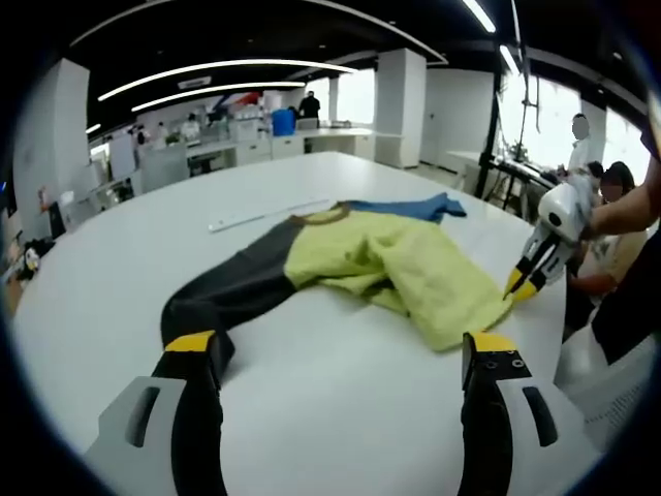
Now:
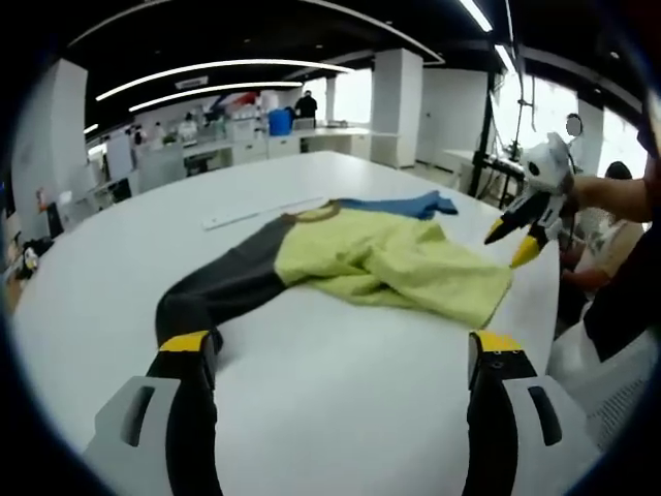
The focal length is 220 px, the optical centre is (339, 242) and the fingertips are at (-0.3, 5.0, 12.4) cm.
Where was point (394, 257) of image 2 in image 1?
[404, 259]
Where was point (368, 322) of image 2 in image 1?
[375, 327]
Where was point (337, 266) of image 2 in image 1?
[347, 266]
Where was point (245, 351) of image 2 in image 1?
[254, 357]
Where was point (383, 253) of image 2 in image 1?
[393, 255]
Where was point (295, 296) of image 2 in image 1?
[305, 299]
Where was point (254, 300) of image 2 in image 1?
[263, 304]
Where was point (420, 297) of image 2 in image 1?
[428, 301]
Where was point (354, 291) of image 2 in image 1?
[363, 295]
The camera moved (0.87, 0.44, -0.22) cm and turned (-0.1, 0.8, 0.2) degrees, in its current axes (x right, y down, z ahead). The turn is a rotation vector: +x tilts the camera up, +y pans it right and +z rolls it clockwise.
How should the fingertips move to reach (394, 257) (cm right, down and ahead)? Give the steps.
Same point in image 1: (404, 259)
Lens distortion: small
With the camera's turn undone = (404, 259) rotated by (0.1, -0.8, -0.2) degrees = (401, 258)
Shift in x = 401 − 394 = 7 px, too small to triangulate
Estimated depth ≈ 28.0 cm
Right of the camera ≈ 7.3 cm
Down from the camera ≈ 1.9 cm
Offset = (right, down, depth) − fingertips = (7.3, 1.9, 28.0) − (-0.3, 5.0, 12.4) = (7.6, -3.1, 15.6) cm
Would closing now pinch that exact spot? no
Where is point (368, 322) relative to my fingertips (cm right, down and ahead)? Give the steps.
Same point in image 1: (375, 327)
Lens distortion: small
With the camera's turn undone = (375, 327) rotated by (0.1, -0.8, -0.2) degrees = (372, 326)
Shift in x = 372 − 368 = 4 px, too small to triangulate
Estimated depth ≈ 23.1 cm
Right of the camera ≈ 3.2 cm
Down from the camera ≈ 8.9 cm
Offset = (right, down, depth) − fingertips = (3.2, 8.9, 23.1) − (-0.3, 5.0, 12.4) = (3.5, 3.9, 10.7) cm
Would closing now pinch that exact spot? no
